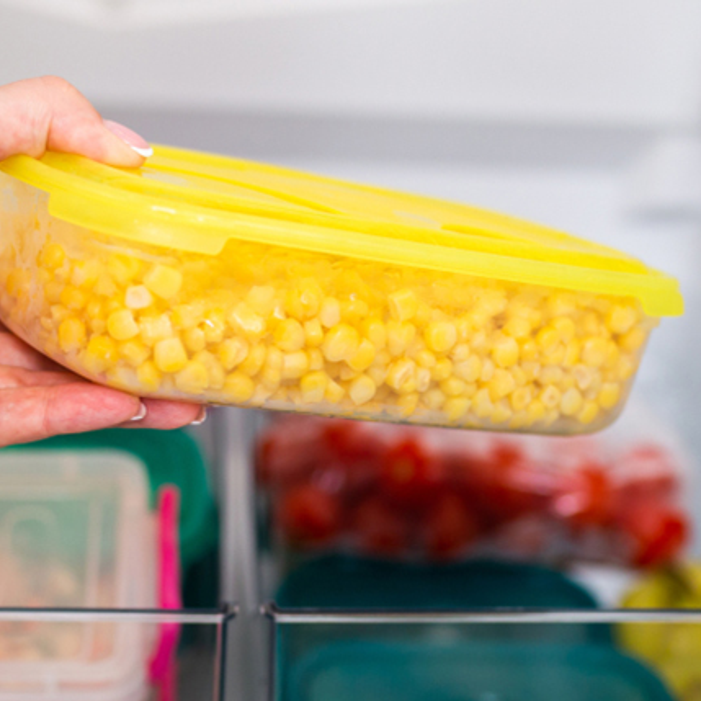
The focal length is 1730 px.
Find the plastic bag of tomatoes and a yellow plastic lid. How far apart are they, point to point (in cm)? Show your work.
Plastic bag of tomatoes: pixel (471, 492), depth ~ 70.3 cm
Yellow plastic lid: pixel (327, 223), depth ~ 44.4 cm
Offset in the image plane ~ 8.8 cm
Depth offset = 70.3 - 44.4 = 25.9 cm
Straight-line distance = sqrt(offset in the image plane**2 + depth offset**2) = sqrt(8.8**2 + 25.9**2) = 27.4 cm
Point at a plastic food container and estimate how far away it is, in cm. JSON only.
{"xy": [311, 293], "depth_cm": 44.3}
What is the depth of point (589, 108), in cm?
72.3
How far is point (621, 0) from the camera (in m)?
0.701
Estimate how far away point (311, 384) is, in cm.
44.9
